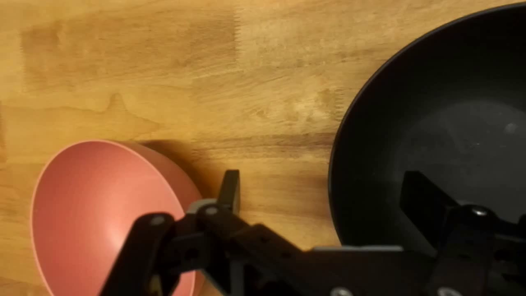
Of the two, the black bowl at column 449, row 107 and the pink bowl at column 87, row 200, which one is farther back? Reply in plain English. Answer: Of the black bowl at column 449, row 107 and the pink bowl at column 87, row 200, the one farther from the camera is the pink bowl.
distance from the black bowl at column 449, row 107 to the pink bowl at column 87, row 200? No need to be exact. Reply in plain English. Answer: The 3D distance between the black bowl at column 449, row 107 and the pink bowl at column 87, row 200 comes to 321 mm.
